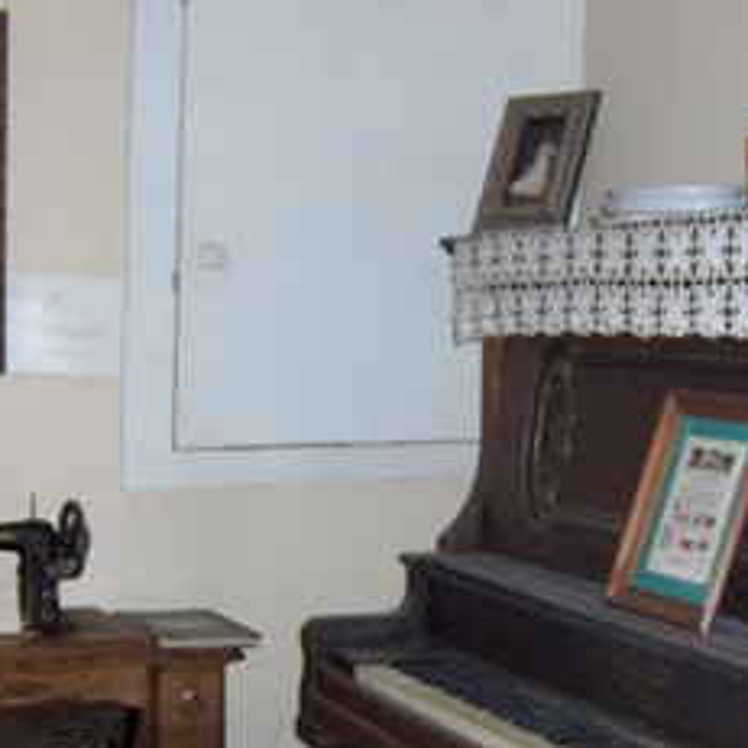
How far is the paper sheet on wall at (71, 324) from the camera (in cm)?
379.3
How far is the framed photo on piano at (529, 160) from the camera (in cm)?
380.1
